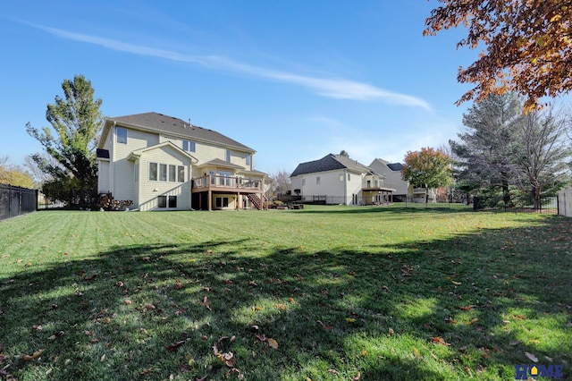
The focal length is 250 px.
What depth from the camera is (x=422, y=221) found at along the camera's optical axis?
13039mm

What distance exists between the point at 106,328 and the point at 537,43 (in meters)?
8.47

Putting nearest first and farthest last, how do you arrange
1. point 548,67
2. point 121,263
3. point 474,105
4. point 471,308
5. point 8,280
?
point 471,308, point 8,280, point 121,263, point 548,67, point 474,105

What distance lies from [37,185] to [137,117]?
130 feet

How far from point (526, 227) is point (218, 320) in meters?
12.5

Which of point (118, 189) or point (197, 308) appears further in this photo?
point (118, 189)

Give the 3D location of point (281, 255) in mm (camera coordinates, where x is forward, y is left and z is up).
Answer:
(5508, 108, -1424)

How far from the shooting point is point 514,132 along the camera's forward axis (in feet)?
67.4

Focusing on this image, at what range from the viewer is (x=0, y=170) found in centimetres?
2747

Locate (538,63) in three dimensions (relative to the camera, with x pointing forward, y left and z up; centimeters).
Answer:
(641, -646, 326)

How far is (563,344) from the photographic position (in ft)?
7.62

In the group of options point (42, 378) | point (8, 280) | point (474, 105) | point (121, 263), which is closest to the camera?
point (42, 378)

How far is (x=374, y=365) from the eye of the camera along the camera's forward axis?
2.03 meters

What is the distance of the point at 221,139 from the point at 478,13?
25.6 metres

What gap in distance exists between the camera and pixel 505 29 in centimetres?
545

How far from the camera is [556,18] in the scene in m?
5.02

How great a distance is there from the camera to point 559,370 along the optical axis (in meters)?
2.00

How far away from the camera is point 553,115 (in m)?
18.0

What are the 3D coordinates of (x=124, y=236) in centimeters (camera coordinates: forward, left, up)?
(747, 481, -137)

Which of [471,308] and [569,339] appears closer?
[569,339]

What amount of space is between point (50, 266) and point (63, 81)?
3012 cm

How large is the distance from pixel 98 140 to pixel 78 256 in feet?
92.2

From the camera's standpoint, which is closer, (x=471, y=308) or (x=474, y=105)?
(x=471, y=308)
